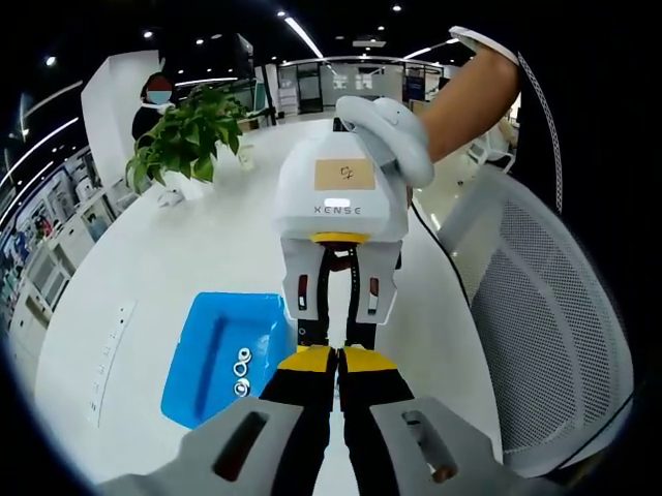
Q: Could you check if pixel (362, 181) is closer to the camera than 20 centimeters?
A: Yes.
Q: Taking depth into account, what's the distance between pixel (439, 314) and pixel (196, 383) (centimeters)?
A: 31.9 centimeters.
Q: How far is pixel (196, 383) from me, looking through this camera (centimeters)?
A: 18.4 centimeters.
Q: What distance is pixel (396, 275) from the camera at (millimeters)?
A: 310 millimeters.
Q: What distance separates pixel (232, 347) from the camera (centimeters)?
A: 23.3 centimeters.
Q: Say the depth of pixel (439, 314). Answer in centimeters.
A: 25.4 centimeters.
